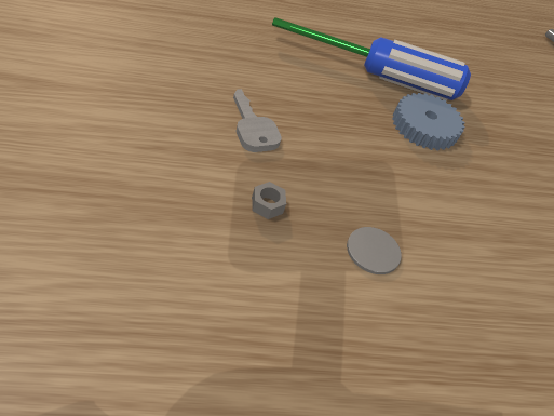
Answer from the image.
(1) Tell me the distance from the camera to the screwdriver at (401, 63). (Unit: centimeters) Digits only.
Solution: 28.0
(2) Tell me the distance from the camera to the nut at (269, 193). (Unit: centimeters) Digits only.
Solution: 22.1
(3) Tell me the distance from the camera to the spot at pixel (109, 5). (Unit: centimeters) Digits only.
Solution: 28.7
